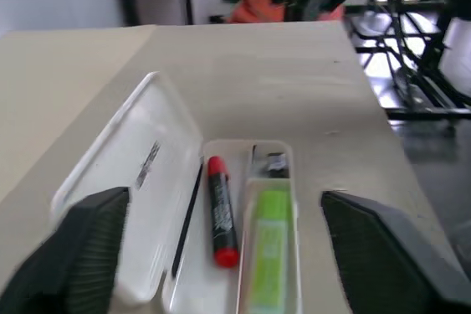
**Question:** What's the minimum gripper opening that fits around the red marker? I need it in cm.
**Answer:** approximately 1.6 cm

**Question:** Depth to the red marker, please. I need it in cm.
**Answer:** approximately 24.7 cm

